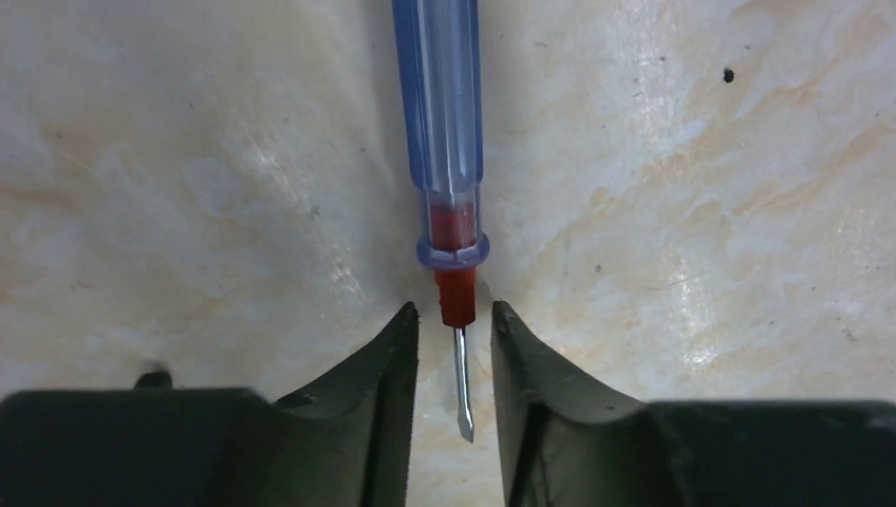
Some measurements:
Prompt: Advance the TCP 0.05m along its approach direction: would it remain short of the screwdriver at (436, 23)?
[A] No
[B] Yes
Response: [A]

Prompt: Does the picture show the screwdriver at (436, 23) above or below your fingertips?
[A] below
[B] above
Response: [B]

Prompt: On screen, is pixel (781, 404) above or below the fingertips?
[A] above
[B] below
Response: [B]

